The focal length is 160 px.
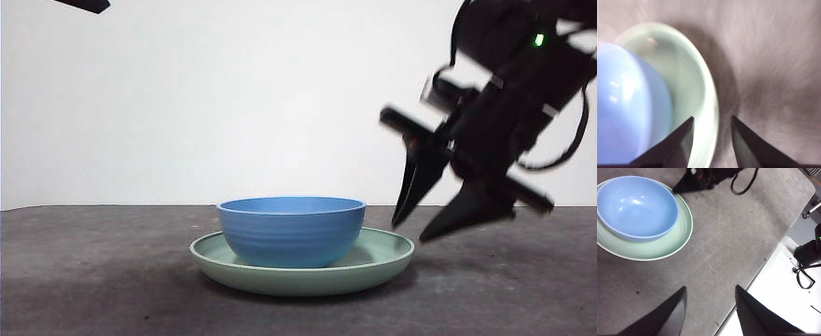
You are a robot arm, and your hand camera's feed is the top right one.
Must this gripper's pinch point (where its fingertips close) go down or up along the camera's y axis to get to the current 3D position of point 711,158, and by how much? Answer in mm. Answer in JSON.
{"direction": "down", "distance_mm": 38}

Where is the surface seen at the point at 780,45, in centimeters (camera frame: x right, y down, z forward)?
(5.9, -3.3, 13.7)

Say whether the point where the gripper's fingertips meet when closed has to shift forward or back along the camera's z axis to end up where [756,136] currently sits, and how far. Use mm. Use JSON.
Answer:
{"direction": "back", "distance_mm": 34}

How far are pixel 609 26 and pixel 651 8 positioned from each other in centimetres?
9.8

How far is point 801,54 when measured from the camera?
12.8 cm

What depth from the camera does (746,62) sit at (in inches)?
5.87

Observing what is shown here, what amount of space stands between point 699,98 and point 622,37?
0.17m

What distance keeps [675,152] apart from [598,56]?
142 millimetres

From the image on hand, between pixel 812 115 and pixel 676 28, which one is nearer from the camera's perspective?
pixel 812 115

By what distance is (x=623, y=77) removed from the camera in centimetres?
18.1

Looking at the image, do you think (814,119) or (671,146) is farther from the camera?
(814,119)

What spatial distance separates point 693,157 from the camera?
157 millimetres

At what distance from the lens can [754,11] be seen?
14.9cm

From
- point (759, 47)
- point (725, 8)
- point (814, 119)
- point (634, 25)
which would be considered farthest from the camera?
point (634, 25)

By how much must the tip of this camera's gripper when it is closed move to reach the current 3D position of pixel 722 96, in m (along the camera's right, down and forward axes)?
(0.010, -0.017, 0.034)

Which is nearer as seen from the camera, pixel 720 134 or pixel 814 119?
pixel 814 119

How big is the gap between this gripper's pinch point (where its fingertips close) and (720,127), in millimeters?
36

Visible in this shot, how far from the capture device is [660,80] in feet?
0.52

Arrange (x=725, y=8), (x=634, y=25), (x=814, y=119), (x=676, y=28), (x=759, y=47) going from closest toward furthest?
(x=814, y=119), (x=759, y=47), (x=725, y=8), (x=676, y=28), (x=634, y=25)

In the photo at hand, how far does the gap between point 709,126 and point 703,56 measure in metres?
0.07

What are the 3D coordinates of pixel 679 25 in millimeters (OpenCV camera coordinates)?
(-39, -71, 192)

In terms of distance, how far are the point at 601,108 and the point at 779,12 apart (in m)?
0.23

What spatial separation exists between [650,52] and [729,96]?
12.2cm

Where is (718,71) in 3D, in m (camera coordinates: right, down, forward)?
(0.007, -0.012, 0.162)

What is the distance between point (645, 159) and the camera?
6.9 cm

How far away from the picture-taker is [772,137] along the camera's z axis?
133 mm

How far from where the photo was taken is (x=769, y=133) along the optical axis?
0.13 metres
